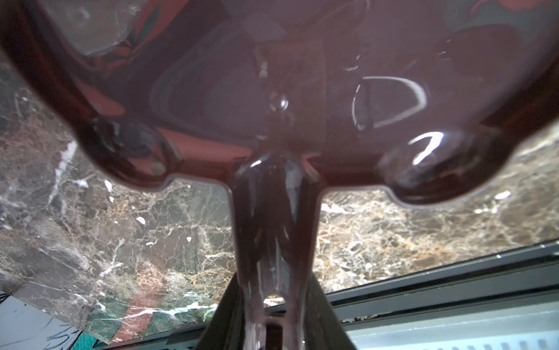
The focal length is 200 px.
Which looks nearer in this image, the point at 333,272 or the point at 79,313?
the point at 333,272

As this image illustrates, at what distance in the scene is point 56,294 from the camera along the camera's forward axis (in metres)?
0.246

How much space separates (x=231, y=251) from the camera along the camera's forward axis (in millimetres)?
149

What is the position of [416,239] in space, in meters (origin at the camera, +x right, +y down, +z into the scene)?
(0.086, 0.039, 0.117)

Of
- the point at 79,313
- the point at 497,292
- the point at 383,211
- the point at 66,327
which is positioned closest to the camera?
the point at 383,211

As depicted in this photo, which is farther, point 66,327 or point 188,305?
point 66,327

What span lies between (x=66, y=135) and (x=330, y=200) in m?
0.158

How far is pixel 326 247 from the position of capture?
13.2 centimetres

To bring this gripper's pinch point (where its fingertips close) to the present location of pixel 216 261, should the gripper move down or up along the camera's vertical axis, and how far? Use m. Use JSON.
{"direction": "down", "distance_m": 0.019}

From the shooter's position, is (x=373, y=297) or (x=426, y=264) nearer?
(x=426, y=264)

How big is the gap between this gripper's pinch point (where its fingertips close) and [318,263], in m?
0.060

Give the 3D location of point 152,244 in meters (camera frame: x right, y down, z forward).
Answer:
(-0.099, 0.057, 0.159)

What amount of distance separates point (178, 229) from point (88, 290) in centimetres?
18.6

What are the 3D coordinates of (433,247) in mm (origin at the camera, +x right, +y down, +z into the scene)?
(97, 44, 119)

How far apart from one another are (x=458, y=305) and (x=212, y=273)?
0.632 ft

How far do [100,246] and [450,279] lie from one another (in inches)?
10.88

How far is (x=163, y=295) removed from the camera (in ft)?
0.670

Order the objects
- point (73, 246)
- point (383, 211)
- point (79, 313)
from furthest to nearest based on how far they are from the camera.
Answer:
point (79, 313), point (73, 246), point (383, 211)

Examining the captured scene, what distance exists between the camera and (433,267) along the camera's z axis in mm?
130

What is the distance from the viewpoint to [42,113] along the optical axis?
0.109 meters

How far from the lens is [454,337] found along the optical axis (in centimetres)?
16.0

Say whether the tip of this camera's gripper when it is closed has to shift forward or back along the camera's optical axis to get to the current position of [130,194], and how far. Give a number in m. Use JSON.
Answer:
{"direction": "forward", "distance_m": 0.038}

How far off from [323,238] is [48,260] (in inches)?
10.91

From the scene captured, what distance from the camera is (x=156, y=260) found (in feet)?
0.562

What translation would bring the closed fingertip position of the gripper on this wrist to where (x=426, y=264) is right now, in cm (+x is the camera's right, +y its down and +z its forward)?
(10.0, 0.7, 3.3)

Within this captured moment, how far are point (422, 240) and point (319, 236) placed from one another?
0.198 ft

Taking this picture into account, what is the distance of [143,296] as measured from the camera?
0.697 feet
